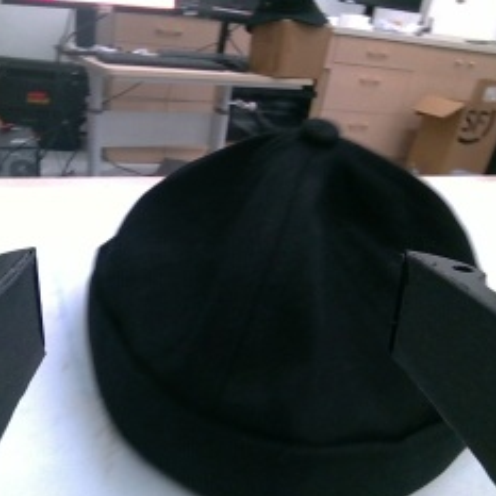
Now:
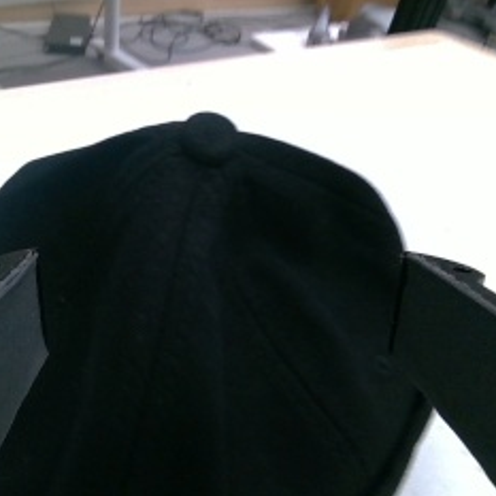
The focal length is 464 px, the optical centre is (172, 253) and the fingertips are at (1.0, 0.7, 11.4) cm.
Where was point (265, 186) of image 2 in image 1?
[358, 173]
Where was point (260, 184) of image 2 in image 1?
[355, 171]
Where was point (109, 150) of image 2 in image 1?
[243, 146]
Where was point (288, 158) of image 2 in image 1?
[376, 160]
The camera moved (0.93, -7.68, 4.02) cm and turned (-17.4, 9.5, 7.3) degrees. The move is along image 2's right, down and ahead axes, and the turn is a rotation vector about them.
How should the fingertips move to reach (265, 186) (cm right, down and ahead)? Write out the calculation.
Same point in image 1: (358, 173)
Lens distortion: small
With the camera's turn undone = (358, 173) rotated by (17.4, -9.5, -7.3) degrees = (267, 3)
Disparity in y = 3 - 186 = -183 px
Pixels from centre = 3 - 253 = -250 px
Depth = (focal length * move down - pixels from centre * move ahead) / disparity = (464 * (-7.68) - (-250) * 4.02) / (-183) = (-3563.52 - (-1005)) / (-183) = -2558.52 / (-183) = 14.0 cm
Right of the camera = (x - centre x) * depth / focal length = (265 - 172) * 14.0 / 464 = 2.8 cm
Down from the camera = (y - centre y) * depth / focal length = (186 - 253) * 14.0 / 464 = -2.0 cm
Offset = (right, down, depth) - fingertips = (2.8, -2.0, 14.0) - (1.0, 0.7, 11.4) = (1.8, -2.7, 2.6) cm
Between the fingers? no
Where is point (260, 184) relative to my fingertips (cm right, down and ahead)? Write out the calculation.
Same point in image 1: (355, 171)
Lens distortion: small
With the camera's turn undone = (355, 171) rotated by (17.4, -9.5, -7.3) degrees = (264, 1)
Disparity in y = 1 - 184 = -183 px
Pixels from centre = 1 - 253 = -252 px
Depth = (focal length * move down - pixels from centre * move ahead) / disparity = (464 * (-7.68) - (-252) * 4.02) / (-183) = (-3563.52 - (-1013.04)) / (-183) = -2550.48 / (-183) = 13.9 cm
Right of the camera = (x - centre x) * depth / focal length = (260 - 172) * 13.9 / 464 = 2.6 cm
Down from the camera = (y - centre y) * depth / focal length = (184 - 253) * 13.9 / 464 = -2.1 cm
Offset = (right, down, depth) - fingertips = (2.6, -2.1, 13.9) - (1.0, 0.7, 11.4) = (1.6, -2.8, 2.5) cm
Between the fingers? no
